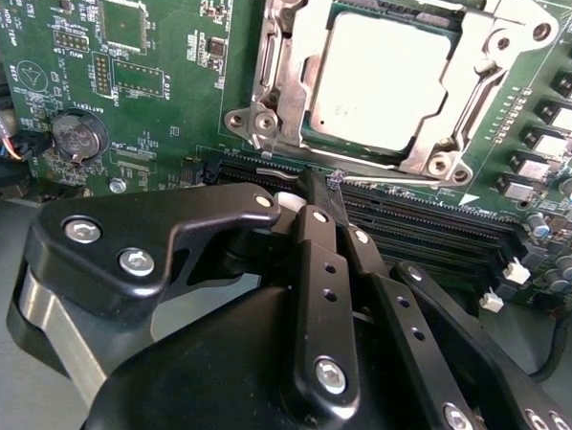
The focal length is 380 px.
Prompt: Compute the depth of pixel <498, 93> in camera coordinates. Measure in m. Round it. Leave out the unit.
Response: 0.13

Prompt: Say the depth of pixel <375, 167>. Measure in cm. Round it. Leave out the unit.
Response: 16

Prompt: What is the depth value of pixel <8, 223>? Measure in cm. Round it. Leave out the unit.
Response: 17

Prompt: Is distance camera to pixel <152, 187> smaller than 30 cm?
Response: Yep

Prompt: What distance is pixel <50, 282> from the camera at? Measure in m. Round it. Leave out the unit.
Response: 0.07

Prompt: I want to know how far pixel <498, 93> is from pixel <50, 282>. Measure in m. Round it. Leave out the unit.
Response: 0.15

